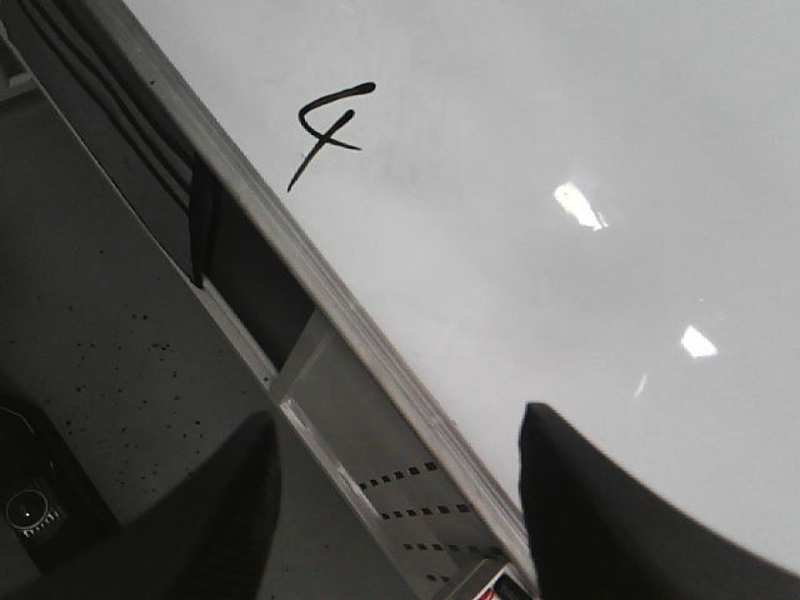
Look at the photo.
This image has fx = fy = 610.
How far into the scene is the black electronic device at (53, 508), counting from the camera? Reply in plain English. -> Approximately 78.7 centimeters.
